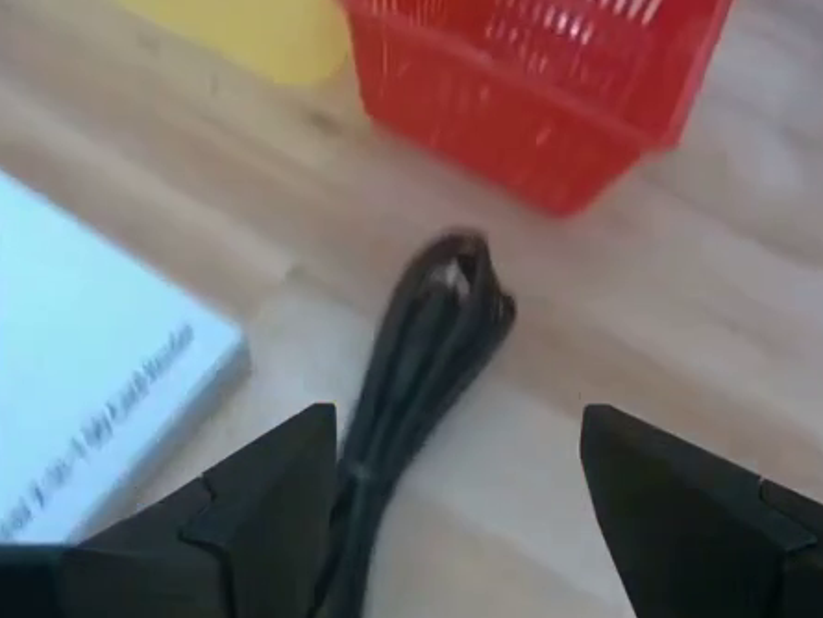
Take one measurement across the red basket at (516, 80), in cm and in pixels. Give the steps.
Actual size ≈ 10.8 cm
Edge pixels: (363, 99), (692, 99)
Size in pixels = 692 − 363 = 329 px
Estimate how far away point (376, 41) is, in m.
0.185
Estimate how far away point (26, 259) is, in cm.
16.6
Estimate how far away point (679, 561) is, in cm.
7.6
